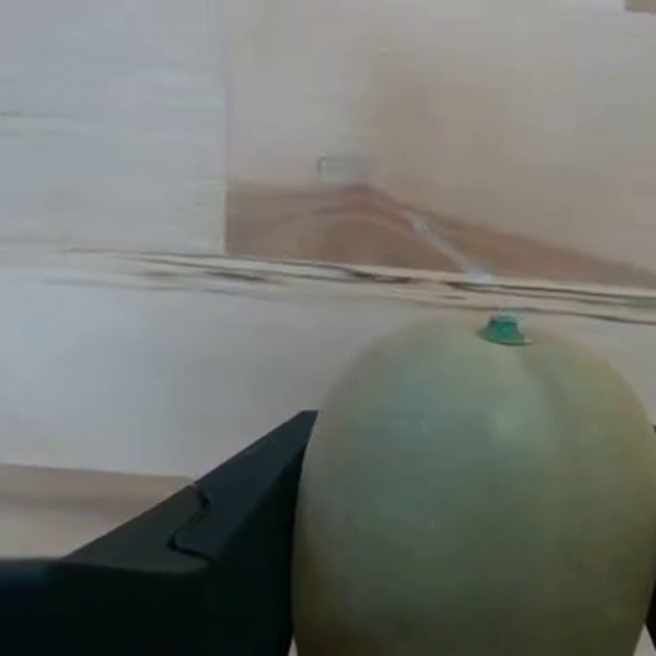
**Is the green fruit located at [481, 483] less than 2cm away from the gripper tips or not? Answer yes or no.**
no

